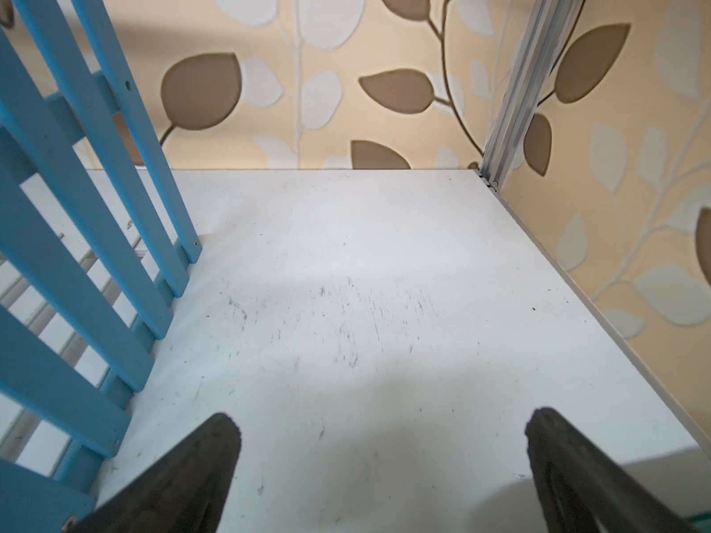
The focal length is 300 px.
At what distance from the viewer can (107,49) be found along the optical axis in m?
0.182

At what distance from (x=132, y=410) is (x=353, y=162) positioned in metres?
0.382

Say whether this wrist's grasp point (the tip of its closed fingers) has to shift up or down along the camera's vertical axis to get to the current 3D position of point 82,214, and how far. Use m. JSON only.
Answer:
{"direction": "up", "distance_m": 0.074}

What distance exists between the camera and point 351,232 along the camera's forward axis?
1.108 feet

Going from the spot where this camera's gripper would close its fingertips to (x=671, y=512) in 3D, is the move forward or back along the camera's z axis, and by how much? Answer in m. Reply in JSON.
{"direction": "back", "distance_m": 0.043}

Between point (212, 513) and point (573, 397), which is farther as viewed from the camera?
point (573, 397)

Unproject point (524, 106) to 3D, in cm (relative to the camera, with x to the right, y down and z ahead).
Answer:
(24.4, -21.5, 40.8)

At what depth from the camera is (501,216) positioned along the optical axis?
0.374 meters

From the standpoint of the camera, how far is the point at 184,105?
391mm

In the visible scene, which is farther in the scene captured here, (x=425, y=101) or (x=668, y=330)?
(x=425, y=101)

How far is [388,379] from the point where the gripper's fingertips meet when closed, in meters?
0.128

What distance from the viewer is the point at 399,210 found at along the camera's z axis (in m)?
0.374

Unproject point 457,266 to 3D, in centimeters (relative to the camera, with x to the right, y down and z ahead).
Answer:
(10.9, 0.0, 30.8)

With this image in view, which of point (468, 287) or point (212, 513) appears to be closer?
point (212, 513)

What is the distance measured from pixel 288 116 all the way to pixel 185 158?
153 mm

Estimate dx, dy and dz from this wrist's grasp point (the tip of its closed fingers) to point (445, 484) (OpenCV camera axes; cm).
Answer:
(4.6, 7.2, 8.1)

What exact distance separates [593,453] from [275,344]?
0.206 m

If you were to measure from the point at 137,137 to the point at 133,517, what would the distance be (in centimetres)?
21.9

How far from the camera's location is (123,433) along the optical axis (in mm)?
189

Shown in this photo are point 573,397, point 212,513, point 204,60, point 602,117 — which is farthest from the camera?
point 204,60

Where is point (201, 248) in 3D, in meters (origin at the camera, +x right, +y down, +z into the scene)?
(-0.147, -0.017, 0.301)

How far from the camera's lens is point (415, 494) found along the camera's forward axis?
0.173 meters

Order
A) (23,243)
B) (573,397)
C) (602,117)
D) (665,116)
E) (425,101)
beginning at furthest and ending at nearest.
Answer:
1. (425,101)
2. (602,117)
3. (665,116)
4. (573,397)
5. (23,243)

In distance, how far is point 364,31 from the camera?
0.361 m

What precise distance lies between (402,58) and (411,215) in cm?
19.7

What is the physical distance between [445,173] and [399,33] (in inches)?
7.18

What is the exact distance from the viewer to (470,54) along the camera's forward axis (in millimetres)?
389
